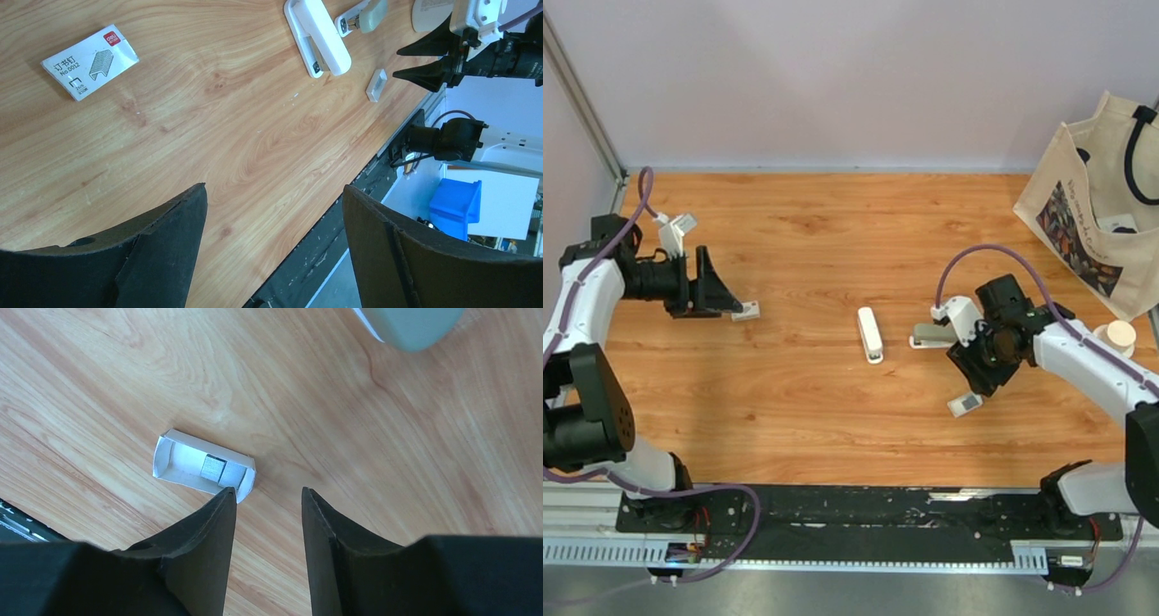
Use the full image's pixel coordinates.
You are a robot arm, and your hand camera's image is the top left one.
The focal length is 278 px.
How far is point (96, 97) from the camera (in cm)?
21.3
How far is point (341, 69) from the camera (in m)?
0.348
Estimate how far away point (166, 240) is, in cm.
9.2
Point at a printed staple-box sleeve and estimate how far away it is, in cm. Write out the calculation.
Position in the image: (89, 60)
Edges: (58, 83), (125, 38)
Size in pixels = √((125 - 58)² + (83 - 38)²) = 81 px
Real size ≈ 5.4 cm
Depth = focal length · real size / size in pixels = 278 · 5.4 / 81 = 18.5 cm
